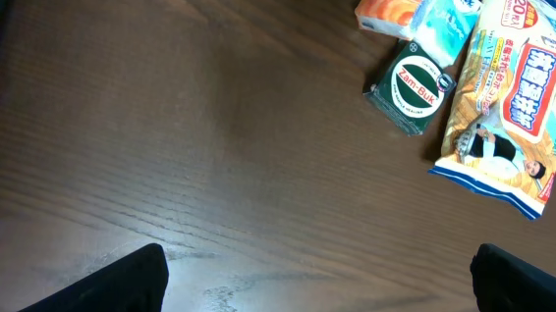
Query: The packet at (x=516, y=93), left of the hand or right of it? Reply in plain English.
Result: The side of the gripper that the packet at (x=516, y=93) is on is the right.
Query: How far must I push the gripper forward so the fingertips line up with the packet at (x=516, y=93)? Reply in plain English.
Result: To be level with the packet at (x=516, y=93), the gripper must still advance 223 millimetres.
